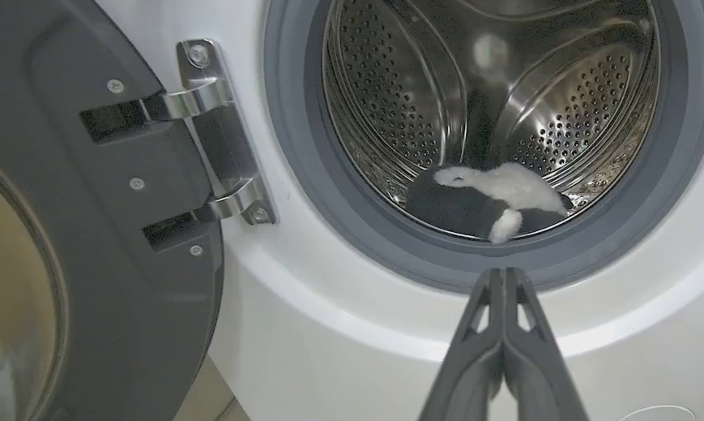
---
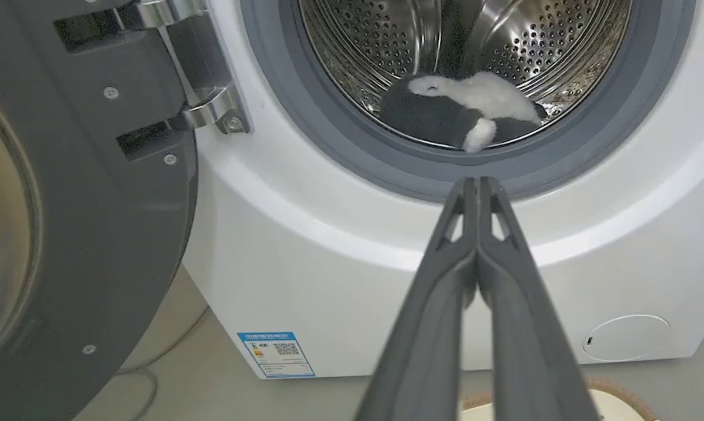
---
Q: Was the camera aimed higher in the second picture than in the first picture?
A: no
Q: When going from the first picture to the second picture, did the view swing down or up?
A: down
